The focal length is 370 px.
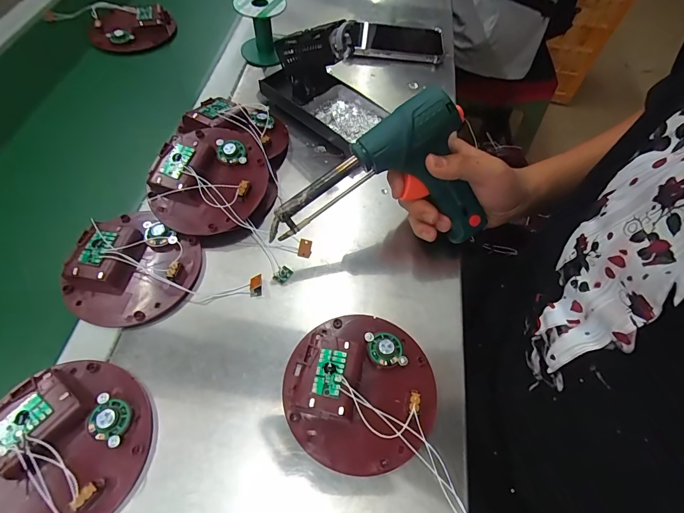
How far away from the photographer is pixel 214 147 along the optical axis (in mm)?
381

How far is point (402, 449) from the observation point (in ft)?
0.907

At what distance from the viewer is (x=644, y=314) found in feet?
0.667

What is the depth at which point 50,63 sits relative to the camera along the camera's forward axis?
0.595 metres

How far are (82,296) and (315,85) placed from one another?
1.132 feet

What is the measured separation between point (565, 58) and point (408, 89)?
1.464m

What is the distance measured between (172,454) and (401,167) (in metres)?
0.289

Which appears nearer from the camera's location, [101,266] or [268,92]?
[101,266]

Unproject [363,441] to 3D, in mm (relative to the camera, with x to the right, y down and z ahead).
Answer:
(17, 141, 279)

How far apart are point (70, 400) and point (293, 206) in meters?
0.219

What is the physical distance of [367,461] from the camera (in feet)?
0.894

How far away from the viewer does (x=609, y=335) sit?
225 millimetres

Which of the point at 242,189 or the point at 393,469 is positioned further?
the point at 242,189

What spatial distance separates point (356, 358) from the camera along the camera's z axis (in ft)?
0.968

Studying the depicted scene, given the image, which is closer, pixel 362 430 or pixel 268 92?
pixel 362 430

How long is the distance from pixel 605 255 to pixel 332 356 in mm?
200

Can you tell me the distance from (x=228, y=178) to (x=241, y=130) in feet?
0.247

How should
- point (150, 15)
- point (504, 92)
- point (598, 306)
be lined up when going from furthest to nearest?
point (504, 92) → point (150, 15) → point (598, 306)

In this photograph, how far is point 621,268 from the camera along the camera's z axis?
215 mm

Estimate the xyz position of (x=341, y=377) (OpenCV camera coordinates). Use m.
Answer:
(0.000, 0.094, 0.284)

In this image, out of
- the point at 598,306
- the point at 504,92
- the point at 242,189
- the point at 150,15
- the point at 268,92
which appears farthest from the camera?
the point at 504,92

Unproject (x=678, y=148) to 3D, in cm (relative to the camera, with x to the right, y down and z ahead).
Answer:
(19.5, -6.3, 21.3)

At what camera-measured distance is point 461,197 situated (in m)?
0.342
